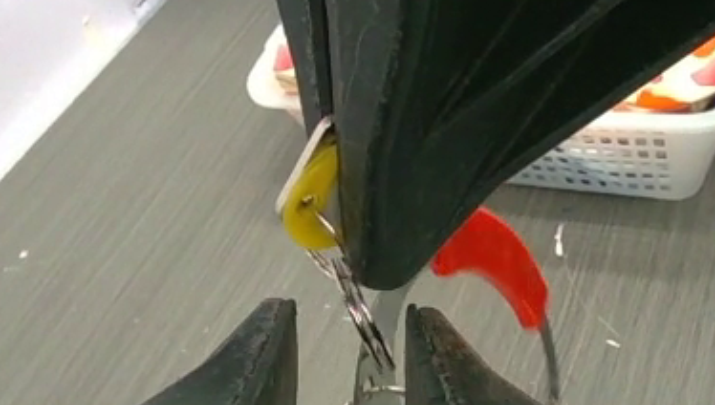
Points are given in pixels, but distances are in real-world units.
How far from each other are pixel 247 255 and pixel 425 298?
15.5cm

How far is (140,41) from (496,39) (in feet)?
2.821

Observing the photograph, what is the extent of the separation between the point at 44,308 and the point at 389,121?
0.614 m

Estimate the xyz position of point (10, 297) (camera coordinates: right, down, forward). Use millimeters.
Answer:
(-288, 79, 684)

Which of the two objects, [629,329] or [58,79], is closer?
[629,329]

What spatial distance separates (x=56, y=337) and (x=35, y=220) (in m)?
0.155

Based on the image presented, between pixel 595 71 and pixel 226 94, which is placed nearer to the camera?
pixel 595 71

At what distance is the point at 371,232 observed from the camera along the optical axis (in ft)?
0.445

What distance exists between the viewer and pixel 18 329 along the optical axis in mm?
653

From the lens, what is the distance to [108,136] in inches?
31.79

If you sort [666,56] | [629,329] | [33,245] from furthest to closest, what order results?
[33,245] > [629,329] > [666,56]

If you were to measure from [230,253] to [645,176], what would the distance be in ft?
1.023

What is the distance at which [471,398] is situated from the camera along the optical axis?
9.5 centimetres

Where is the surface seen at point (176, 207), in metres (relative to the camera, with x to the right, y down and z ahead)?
(-0.153, 0.004, 0.702)

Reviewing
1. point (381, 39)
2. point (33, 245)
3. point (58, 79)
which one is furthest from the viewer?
point (58, 79)

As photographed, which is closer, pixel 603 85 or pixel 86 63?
pixel 603 85

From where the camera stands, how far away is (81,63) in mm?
902

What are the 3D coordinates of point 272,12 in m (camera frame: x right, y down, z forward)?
(-0.090, -0.201, 0.880)

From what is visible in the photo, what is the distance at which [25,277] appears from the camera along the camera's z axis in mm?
695

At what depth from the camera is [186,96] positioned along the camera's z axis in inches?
32.19

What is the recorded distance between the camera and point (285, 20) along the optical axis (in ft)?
0.421

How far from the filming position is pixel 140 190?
2.409 feet

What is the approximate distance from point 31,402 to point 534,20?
0.571 m
